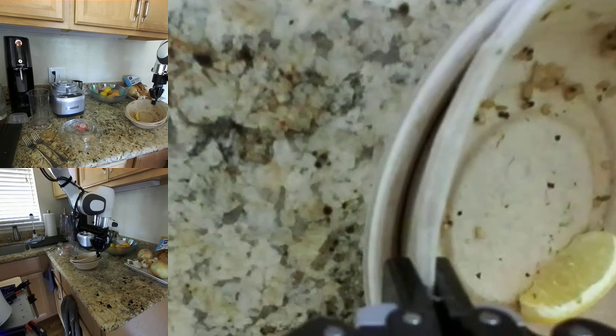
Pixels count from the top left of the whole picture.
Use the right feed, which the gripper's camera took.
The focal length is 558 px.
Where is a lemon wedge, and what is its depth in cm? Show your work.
Location: (575, 277)
Opposite edges: (553, 256), (593, 303)
Apparent size = √((593 - 553)² + (303 - 256)²) = 62 px
True size ≈ 2.9 cm
Distance from the camera = focal length · true size / apparent size = 558 · 2.9 / 62 = 26.1 cm
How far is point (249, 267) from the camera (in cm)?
26.5
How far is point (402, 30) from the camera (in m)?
0.239
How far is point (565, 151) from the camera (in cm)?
25.4
